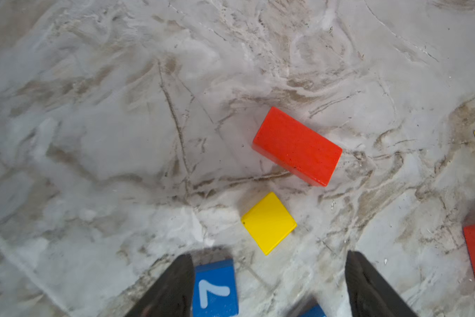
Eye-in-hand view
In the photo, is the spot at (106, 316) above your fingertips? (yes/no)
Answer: No.
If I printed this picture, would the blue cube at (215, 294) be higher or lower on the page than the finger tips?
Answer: In the picture, the blue cube at (215, 294) appears lower than the finger tips.
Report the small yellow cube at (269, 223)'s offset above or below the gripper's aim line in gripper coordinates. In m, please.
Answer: You'd move 0.043 meters down.
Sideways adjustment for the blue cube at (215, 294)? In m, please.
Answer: 0.036 meters to the left or so.
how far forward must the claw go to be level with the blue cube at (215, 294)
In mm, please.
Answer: The blue cube at (215, 294): 37 millimeters.
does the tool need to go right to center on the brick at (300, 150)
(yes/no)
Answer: Yes.
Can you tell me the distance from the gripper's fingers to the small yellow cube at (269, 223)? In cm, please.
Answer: About 7.9 centimeters.
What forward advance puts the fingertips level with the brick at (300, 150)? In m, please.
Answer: Roughly 0.085 meters.
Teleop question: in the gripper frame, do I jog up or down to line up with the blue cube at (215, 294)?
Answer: Shift down.
